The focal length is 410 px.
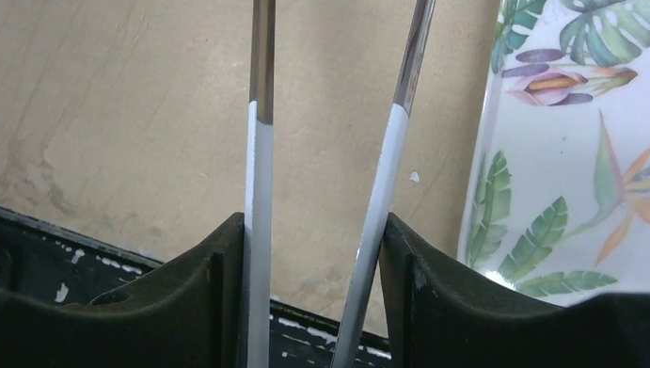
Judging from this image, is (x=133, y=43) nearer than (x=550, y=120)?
No

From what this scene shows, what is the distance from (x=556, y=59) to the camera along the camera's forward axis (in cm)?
20.6

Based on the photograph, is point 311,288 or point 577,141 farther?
point 311,288

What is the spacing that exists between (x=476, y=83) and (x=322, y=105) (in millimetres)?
85

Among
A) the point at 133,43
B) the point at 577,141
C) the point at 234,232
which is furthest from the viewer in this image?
the point at 133,43

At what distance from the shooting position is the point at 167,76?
0.24 metres

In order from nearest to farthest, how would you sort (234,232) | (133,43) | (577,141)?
(234,232), (577,141), (133,43)

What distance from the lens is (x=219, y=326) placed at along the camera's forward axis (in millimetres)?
94

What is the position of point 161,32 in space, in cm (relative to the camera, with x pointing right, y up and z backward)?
(-9.8, 9.1, -23.9)

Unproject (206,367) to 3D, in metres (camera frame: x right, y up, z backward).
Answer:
(-0.025, -0.038, -0.084)

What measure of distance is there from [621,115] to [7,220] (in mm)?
374

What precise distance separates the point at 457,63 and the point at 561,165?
0.249 feet

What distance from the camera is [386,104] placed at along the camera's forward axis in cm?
22.6

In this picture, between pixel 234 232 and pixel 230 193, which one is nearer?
pixel 234 232

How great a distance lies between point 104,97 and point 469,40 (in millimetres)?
218

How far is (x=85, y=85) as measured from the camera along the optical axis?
0.818ft

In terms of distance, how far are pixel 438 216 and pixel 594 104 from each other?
9.7cm

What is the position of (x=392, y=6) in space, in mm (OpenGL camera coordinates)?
(37, 97, -219)

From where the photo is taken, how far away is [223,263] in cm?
9.8

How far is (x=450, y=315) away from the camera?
0.07 meters

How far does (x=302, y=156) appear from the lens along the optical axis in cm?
23.6

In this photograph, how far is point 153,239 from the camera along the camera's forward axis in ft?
0.84

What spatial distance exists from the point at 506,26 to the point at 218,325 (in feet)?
0.66
